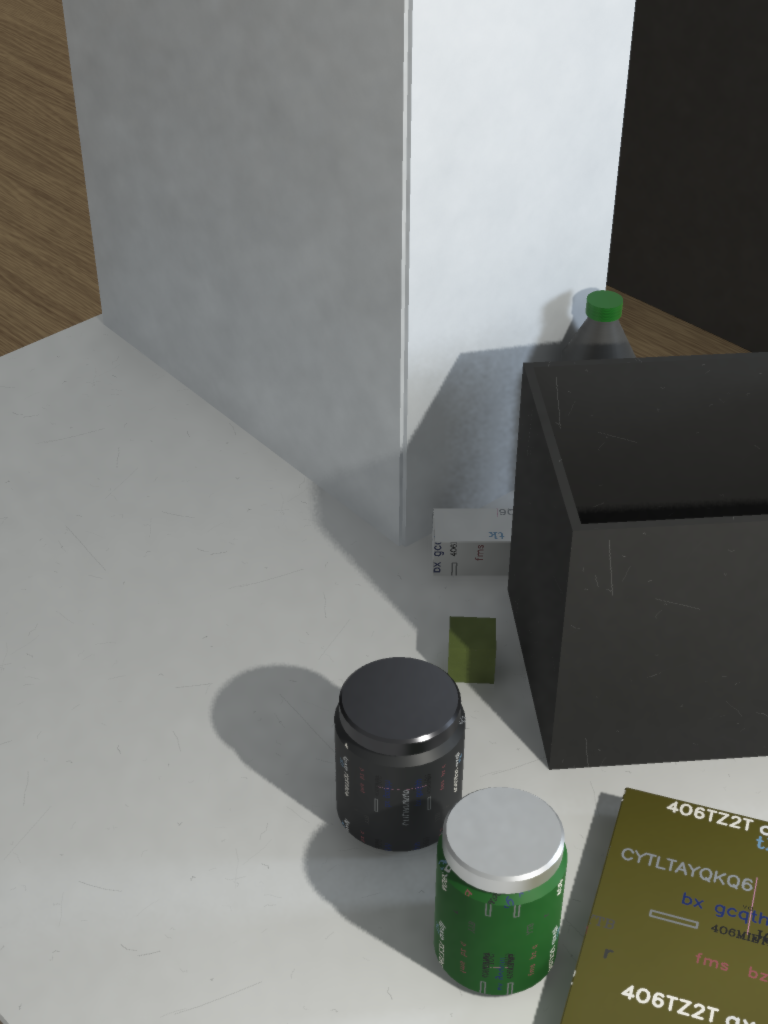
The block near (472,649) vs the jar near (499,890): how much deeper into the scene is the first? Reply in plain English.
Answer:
It's 26.2 cm farther away.
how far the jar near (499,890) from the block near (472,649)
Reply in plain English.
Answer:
Estimated: 28.6 cm.
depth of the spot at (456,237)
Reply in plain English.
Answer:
It's 114.8 cm away.
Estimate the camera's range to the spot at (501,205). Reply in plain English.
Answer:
About 116.4 cm.
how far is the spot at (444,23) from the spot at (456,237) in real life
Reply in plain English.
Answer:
approx 16.9 cm
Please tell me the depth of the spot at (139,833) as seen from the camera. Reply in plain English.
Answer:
Roughly 104.6 cm.
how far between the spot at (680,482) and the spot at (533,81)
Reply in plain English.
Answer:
roughly 32.7 cm
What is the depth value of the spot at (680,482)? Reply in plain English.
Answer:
It's 118.9 cm away.
